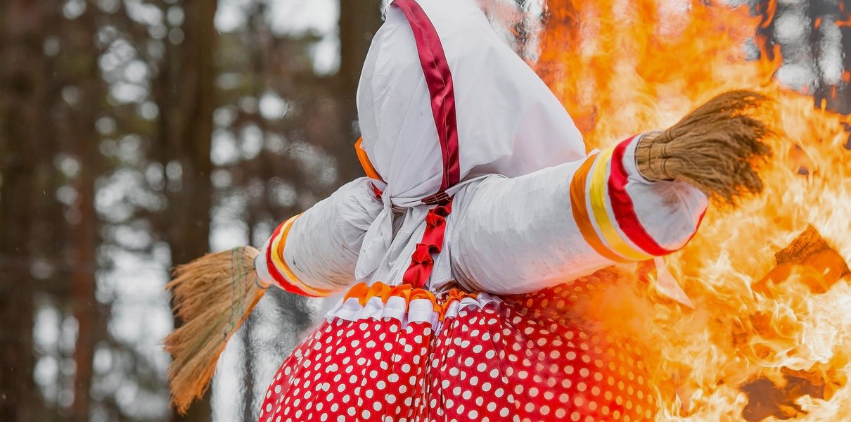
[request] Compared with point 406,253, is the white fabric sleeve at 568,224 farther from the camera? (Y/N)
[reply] N
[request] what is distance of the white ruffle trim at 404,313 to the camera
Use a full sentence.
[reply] Measured from the camera, the white ruffle trim at 404,313 is 9.1 feet away.
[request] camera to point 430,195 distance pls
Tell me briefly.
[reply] Looking through the camera, point 430,195 is about 9.7 feet away.
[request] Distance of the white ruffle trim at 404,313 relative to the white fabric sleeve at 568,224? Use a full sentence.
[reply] The white ruffle trim at 404,313 lies at a distance from the white fabric sleeve at 568,224 of about 1.5 feet.
